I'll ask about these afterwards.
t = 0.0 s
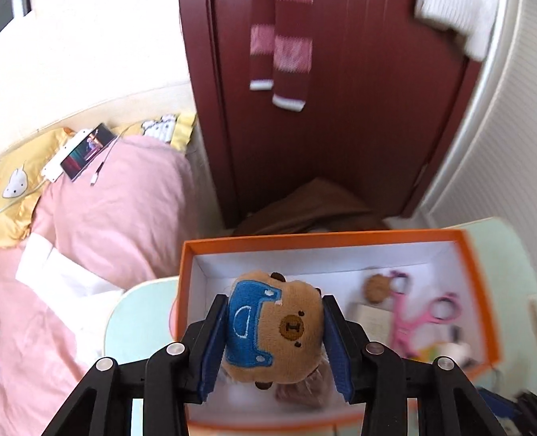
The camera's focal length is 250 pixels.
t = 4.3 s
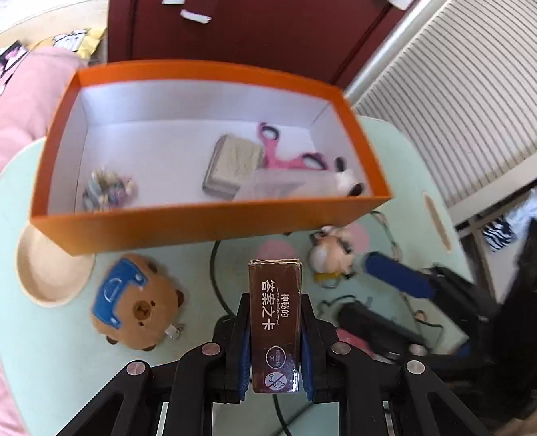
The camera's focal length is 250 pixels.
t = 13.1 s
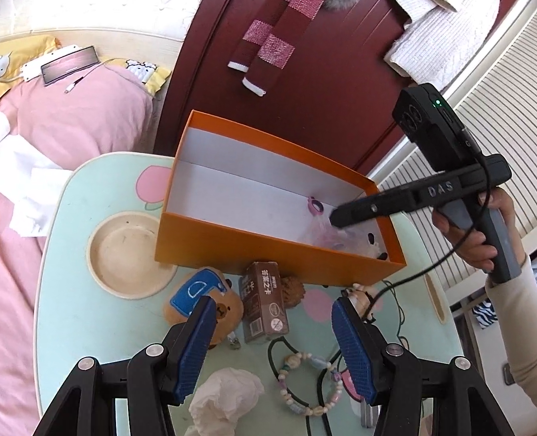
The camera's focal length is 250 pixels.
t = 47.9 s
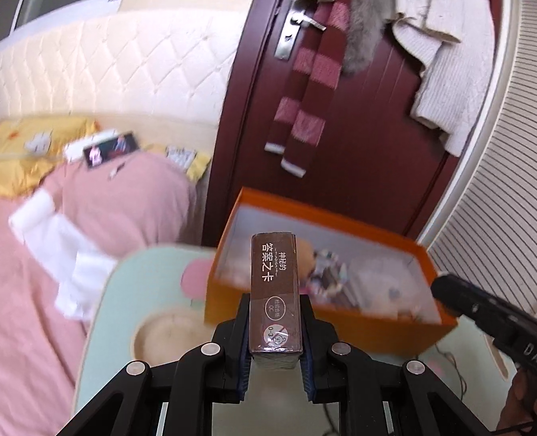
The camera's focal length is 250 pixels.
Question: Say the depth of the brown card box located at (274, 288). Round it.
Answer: 9 cm.

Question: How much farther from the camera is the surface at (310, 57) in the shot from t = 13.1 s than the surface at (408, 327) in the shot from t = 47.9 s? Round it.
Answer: 42 cm.

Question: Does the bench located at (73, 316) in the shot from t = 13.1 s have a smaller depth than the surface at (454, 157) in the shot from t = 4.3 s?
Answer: Yep.

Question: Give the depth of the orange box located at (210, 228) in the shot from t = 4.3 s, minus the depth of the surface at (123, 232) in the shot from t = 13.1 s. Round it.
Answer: -5 cm.

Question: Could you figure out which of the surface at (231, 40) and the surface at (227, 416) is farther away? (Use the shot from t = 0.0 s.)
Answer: The surface at (231, 40).

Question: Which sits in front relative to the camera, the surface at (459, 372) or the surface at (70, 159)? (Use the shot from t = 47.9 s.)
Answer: The surface at (459, 372).

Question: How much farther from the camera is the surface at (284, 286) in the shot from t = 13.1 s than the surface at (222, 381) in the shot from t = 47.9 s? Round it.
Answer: 14 cm.

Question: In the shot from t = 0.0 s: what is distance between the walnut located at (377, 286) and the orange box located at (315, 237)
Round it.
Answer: 8 cm.

